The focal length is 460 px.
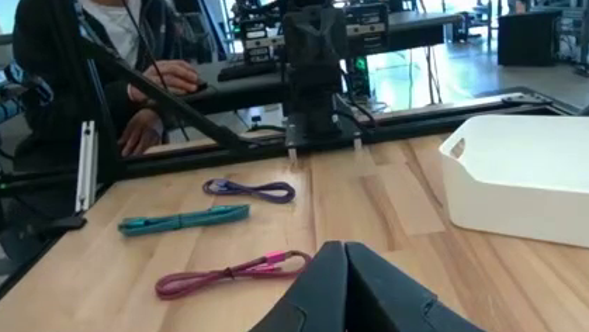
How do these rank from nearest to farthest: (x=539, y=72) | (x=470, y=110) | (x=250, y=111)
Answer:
(x=470, y=110), (x=250, y=111), (x=539, y=72)

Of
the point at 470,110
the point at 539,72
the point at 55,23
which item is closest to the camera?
the point at 55,23

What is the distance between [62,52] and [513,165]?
664 millimetres

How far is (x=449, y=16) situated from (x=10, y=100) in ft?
3.27

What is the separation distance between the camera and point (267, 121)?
3.612 ft

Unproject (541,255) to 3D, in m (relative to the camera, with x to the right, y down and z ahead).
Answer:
(0.221, 0.080, 0.397)

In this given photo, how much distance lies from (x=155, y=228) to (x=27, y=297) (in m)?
0.15

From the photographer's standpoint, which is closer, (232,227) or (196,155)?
(232,227)

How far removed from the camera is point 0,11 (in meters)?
4.40

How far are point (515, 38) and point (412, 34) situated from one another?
3442 millimetres

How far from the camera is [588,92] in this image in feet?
10.82

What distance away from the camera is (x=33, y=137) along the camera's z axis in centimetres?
85.6

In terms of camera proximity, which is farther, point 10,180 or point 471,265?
point 10,180

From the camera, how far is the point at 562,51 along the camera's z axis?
158.56 inches

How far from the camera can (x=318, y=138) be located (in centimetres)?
74.9

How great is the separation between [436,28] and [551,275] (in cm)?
90.6

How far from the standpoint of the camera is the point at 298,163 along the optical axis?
0.72 meters

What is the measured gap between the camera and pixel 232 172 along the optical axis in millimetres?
736

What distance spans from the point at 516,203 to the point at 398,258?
118mm

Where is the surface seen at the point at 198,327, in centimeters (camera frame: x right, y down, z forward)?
(-8.1, 13.6, 38.2)

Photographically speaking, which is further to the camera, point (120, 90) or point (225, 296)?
point (120, 90)

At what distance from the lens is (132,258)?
0.52 meters

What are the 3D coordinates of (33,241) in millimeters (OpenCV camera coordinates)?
(-383, 111, 671)
